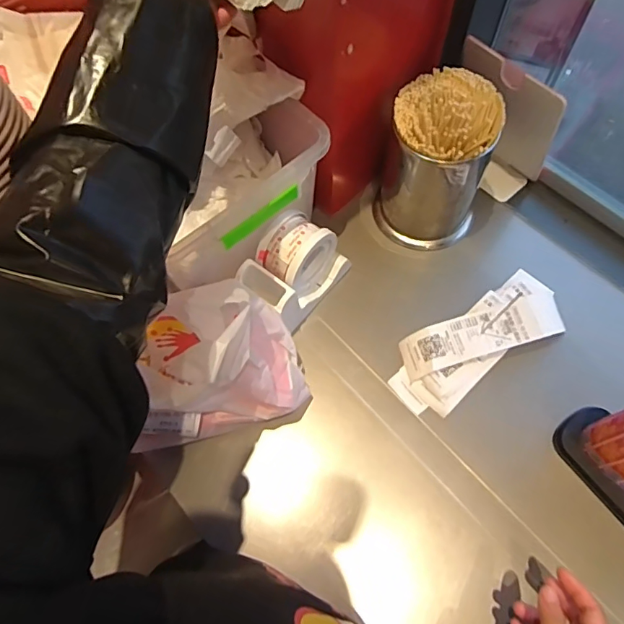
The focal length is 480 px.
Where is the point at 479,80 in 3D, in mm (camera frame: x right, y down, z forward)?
(197, -272, 561)

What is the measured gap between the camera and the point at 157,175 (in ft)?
1.04

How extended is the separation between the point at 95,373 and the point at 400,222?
50.9 cm

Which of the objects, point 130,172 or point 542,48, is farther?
point 542,48

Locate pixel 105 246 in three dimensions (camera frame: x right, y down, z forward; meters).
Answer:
(-0.128, -0.041, 0.296)

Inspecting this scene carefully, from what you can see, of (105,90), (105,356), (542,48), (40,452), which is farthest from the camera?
(542,48)

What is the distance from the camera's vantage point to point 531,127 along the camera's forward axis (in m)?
0.59

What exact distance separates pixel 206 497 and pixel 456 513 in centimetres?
28.4

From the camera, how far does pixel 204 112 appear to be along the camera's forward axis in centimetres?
35.2

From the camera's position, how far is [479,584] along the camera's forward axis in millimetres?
506

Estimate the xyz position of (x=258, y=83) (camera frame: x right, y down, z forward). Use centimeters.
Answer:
(-6.0, -25.4, 52.9)

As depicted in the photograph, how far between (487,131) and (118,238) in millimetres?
451

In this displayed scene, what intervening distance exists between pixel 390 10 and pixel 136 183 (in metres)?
0.41

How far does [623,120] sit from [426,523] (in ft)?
8.14

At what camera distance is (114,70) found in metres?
0.30

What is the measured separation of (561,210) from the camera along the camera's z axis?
704mm

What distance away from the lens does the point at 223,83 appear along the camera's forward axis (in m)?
0.55

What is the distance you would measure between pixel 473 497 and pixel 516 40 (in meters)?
2.24

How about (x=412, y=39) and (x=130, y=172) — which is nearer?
(x=130, y=172)

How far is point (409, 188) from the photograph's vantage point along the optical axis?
62.6 centimetres

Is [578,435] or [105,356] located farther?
[578,435]

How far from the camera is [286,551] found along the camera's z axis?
20.85 inches

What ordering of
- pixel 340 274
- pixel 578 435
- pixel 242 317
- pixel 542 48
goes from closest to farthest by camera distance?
1. pixel 242 317
2. pixel 578 435
3. pixel 340 274
4. pixel 542 48
